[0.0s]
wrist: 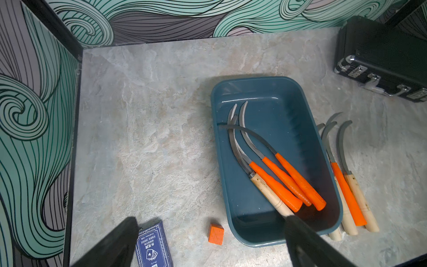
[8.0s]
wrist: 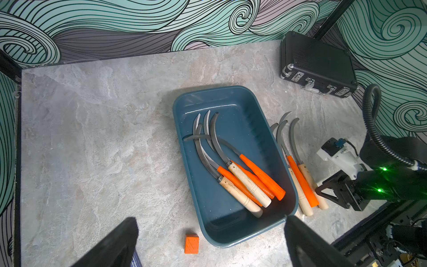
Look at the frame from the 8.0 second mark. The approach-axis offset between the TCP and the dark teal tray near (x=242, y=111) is 0.406 meters.
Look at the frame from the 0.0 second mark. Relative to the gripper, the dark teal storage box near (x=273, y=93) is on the right.
